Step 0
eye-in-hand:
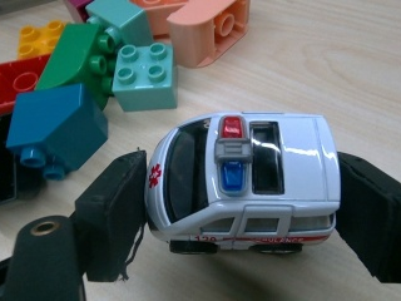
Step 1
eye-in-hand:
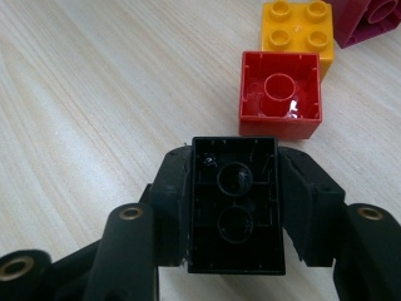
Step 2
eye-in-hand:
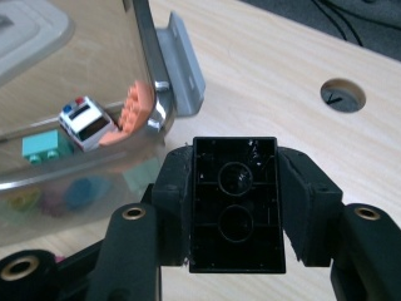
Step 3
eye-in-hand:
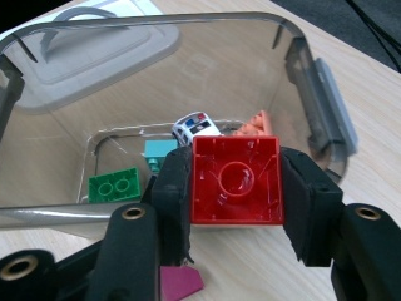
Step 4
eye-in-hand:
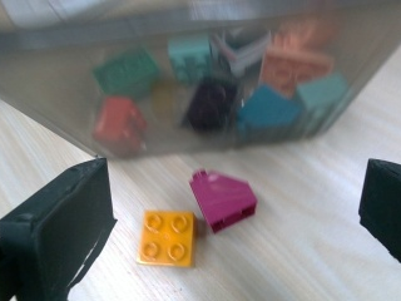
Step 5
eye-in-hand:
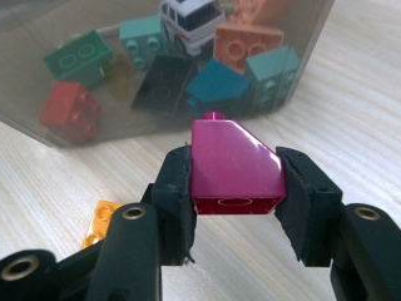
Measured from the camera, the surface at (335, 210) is seven centimetres away.
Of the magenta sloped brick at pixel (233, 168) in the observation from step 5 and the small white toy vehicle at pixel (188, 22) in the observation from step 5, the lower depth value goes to the magenta sloped brick.
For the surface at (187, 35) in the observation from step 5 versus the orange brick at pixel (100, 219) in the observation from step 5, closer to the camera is the surface at (187, 35) in the observation from step 5.
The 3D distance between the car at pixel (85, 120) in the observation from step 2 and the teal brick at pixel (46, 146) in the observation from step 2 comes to four centimetres.
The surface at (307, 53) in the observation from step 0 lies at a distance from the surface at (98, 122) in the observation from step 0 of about thirteen centimetres.
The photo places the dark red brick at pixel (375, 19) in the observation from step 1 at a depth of twelve centimetres.
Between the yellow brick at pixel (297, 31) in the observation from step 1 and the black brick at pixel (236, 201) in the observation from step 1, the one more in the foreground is the black brick.
